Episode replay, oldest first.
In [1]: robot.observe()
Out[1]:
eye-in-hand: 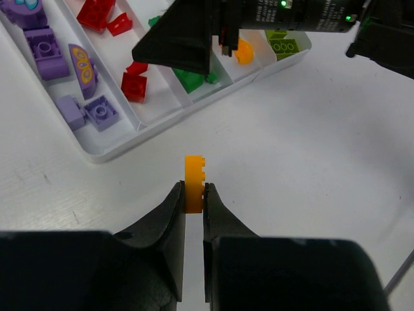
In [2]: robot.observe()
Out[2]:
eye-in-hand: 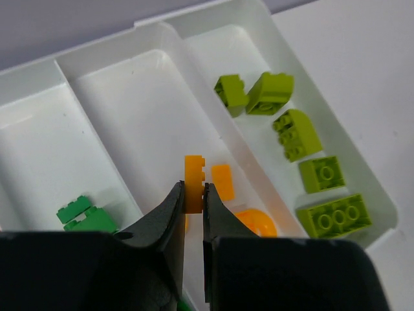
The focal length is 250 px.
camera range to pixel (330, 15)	34.2 cm
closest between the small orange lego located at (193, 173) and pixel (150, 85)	the small orange lego located at (193, 173)
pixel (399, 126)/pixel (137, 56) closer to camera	pixel (137, 56)
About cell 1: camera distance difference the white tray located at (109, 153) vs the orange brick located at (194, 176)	15.9 cm
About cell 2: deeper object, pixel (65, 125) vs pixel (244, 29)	pixel (244, 29)
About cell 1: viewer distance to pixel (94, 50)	31.9 cm
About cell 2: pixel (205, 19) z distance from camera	26.0 cm
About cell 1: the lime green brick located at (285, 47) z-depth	46.4 cm
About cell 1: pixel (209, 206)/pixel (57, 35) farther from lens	pixel (57, 35)
